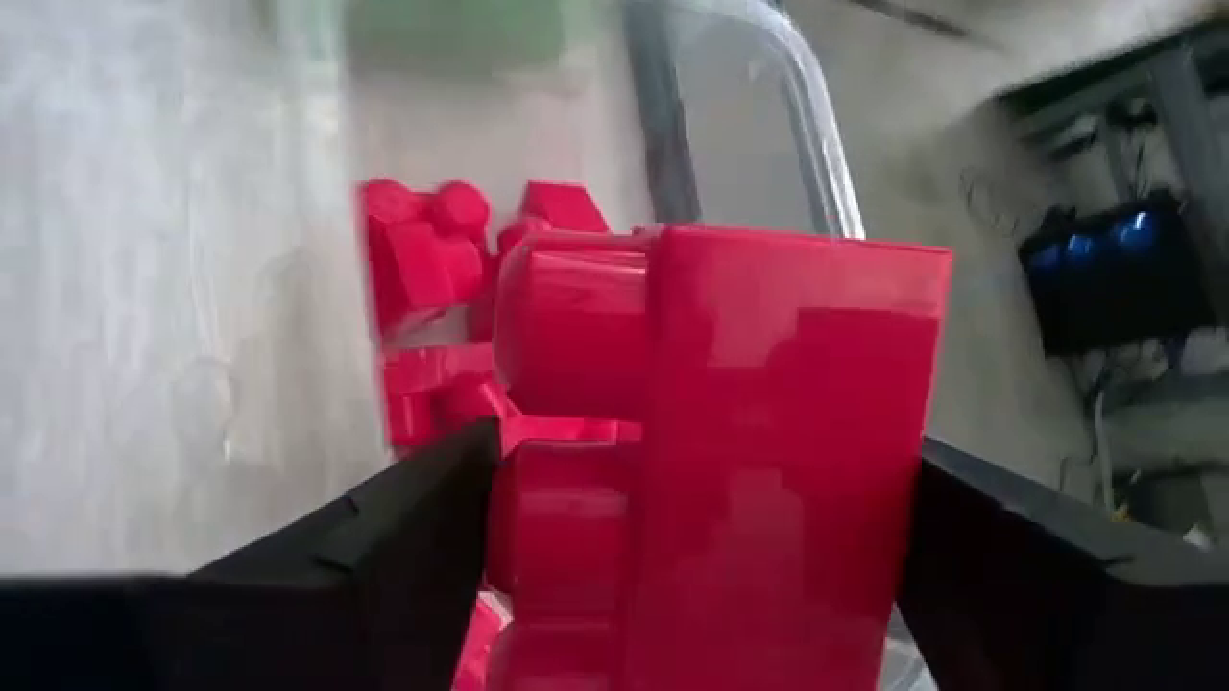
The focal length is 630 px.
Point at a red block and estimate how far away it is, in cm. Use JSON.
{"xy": [557, 202], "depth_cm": 29.4}
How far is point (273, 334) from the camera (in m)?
0.260
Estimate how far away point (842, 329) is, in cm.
7.9
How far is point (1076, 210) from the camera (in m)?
2.558
